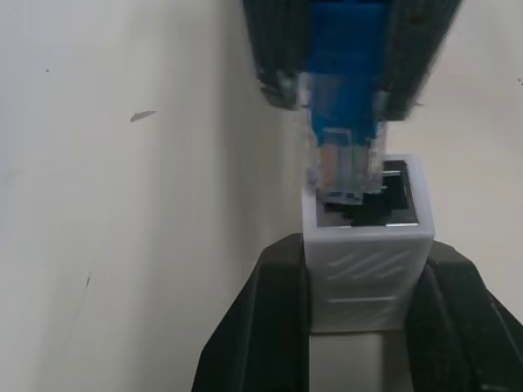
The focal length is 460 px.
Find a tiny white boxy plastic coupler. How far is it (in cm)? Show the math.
Location: (367, 265)
Edge pixels: (305, 248), (433, 239)
Apparent span = sqrt((433 - 305)**2 + (248 - 239)**2) = 128 px
Real span ~ 2.0 cm
Distance = focal length * real span / apparent span = 460 * 2.0 / 128 = 7.2 cm
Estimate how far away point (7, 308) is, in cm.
10.1
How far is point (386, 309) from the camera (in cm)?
8.5
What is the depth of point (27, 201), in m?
0.11
